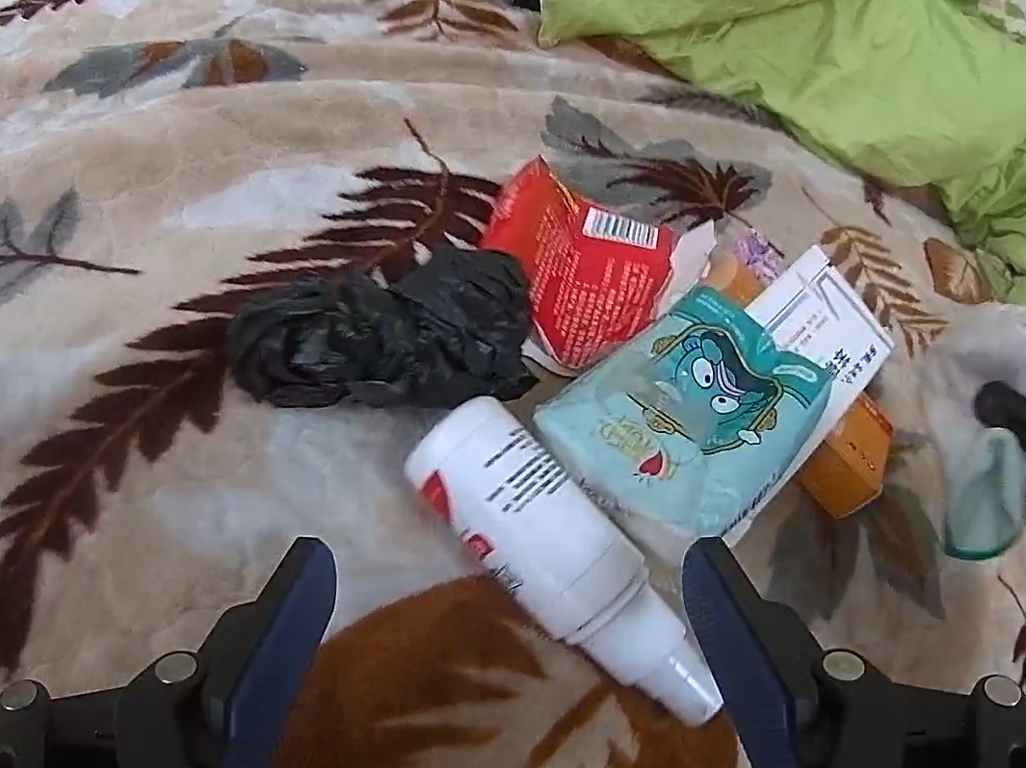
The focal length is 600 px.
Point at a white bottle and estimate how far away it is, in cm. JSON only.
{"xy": [524, 511], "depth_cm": 12.8}
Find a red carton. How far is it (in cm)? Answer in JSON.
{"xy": [582, 270], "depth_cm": 21.2}
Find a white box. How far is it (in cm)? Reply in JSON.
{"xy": [832, 328], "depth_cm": 18.8}
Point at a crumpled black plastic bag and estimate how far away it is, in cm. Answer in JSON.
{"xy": [380, 338], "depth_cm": 13.0}
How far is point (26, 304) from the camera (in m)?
0.134
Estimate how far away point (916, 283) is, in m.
0.360
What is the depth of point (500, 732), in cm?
12.0
